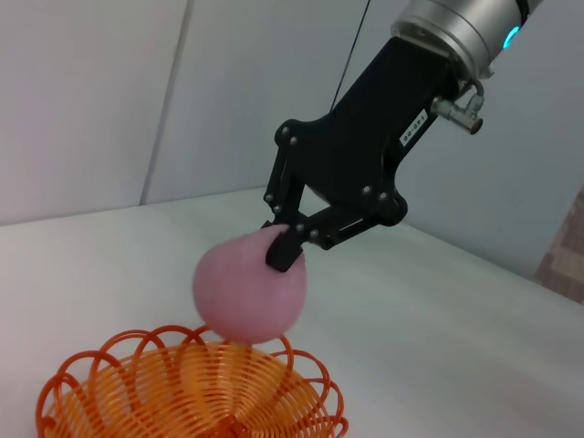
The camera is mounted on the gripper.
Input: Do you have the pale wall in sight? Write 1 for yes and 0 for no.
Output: 1
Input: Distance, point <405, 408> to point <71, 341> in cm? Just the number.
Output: 24.0
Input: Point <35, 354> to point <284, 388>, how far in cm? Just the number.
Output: 15.4
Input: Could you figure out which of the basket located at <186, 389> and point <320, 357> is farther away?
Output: point <320, 357>
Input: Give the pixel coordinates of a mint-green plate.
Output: Not found.
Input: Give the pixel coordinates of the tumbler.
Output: Not found.
